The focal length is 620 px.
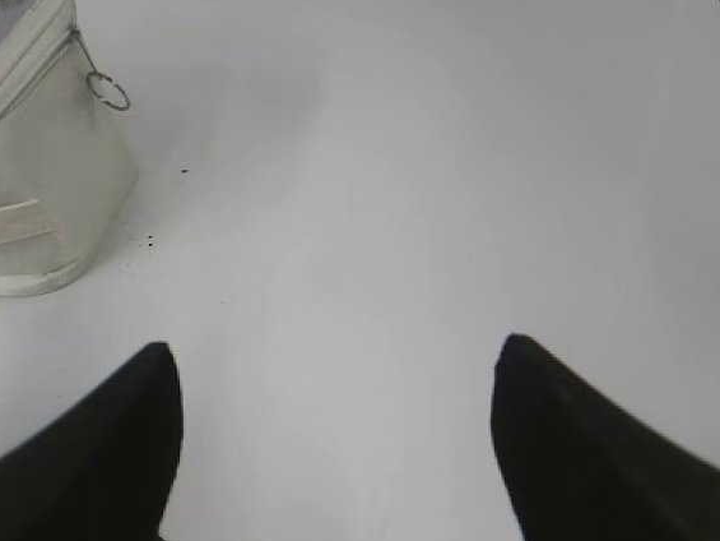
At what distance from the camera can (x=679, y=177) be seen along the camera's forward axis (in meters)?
0.456

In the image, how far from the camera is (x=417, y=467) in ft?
1.118

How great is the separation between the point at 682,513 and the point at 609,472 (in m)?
0.011

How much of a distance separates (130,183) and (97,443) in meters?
0.403

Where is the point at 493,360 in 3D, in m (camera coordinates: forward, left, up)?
(0.376, -0.080, -0.053)

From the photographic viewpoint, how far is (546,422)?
9.7cm

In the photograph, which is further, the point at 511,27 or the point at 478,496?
the point at 511,27

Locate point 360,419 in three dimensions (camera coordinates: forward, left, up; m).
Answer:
(0.357, 0.000, -0.084)

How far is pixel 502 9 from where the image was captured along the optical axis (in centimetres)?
58.0

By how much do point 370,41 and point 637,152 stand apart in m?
0.245

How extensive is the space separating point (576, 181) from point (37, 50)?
355 millimetres

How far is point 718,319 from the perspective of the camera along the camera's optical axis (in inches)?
15.31

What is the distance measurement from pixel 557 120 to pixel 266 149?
22.8 cm

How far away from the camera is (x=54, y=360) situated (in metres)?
0.383

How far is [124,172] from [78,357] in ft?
0.449

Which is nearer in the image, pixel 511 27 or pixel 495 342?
pixel 495 342

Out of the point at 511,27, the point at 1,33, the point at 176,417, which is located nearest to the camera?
the point at 176,417

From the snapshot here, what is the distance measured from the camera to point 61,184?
14.54 inches

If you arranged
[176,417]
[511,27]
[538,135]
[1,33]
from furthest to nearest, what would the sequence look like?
[511,27]
[538,135]
[1,33]
[176,417]

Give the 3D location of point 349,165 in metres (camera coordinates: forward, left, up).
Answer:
(0.472, 0.008, 0.080)

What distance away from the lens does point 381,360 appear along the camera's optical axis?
0.377 m

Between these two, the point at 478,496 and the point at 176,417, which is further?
the point at 478,496

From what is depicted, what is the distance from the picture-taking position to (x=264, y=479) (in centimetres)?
33.9
